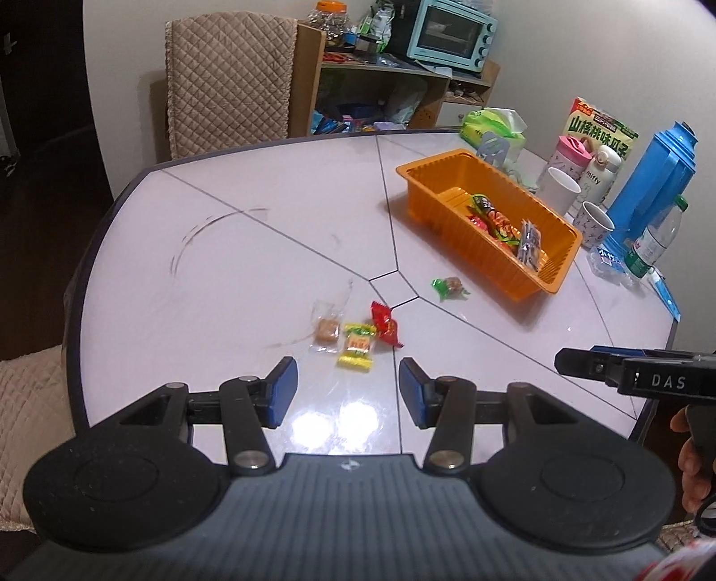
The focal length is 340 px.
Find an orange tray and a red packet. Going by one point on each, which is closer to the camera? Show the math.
Orange tray: pixel (443, 182), depth ≈ 54.4 cm
Red packet: pixel (386, 327), depth ≈ 33.2 cm
Compare the depths: 33.2 < 54.4
Answer: red packet
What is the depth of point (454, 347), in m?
0.358
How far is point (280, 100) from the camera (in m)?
1.032
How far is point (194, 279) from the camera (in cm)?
35.2
